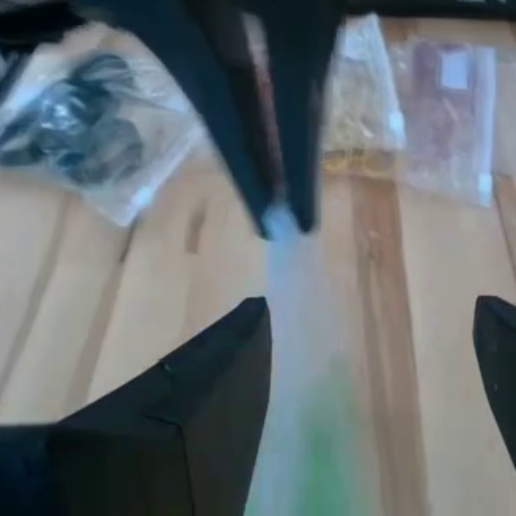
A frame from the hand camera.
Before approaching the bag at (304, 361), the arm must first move 2 cm left and 11 cm down.
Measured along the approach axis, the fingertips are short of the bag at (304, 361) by 15 cm.
